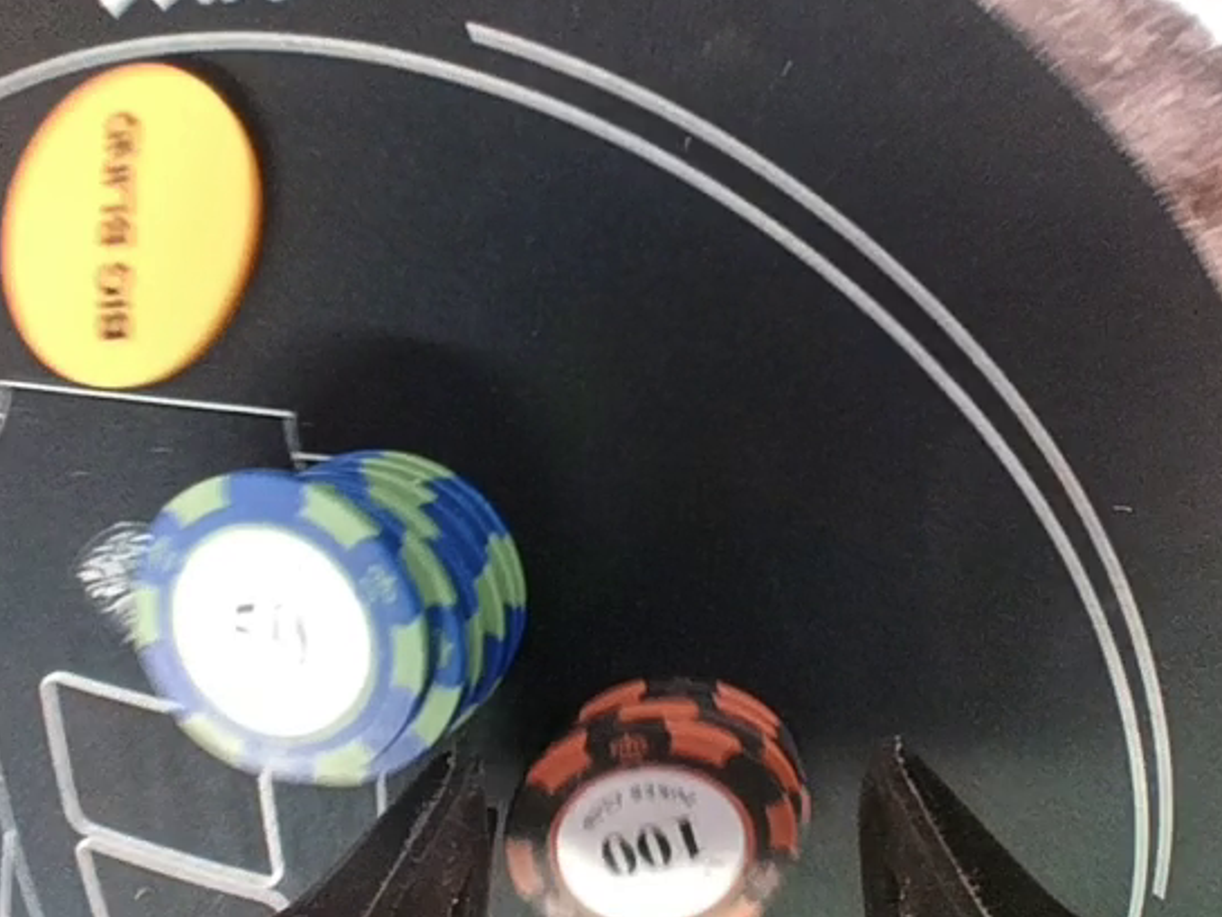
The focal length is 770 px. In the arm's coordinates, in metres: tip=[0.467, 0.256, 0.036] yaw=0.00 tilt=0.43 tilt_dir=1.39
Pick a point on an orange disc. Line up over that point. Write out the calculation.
Orange disc: pixel (129, 221)
Spot straight below the gripper: (676, 792)
Offset right in the image ≈ -0.081 m
Offset up in the image ≈ 0.079 m
Image right, in the arm's axes = (cos(yaw), sin(yaw)) = (cos(0.00), sin(0.00)) = (1.000, 0.000)
Image up, in the arm's axes = (-sin(yaw), cos(yaw)) = (0.000, 1.000)
Move = offset right × image right + offset up × image up = -0.081 × (1.000, 0.000) + 0.079 × (0.000, 1.000) = (-0.081, 0.079) m
New position = tip + move = (0.467, 0.256) + (-0.081, 0.079) = (0.386, 0.335) m
Length of the move = √((-0.081)² + 0.079²) = 0.113 m
Lined up already (within 0.02 m)? 0.113 ≥ 0.02, so no
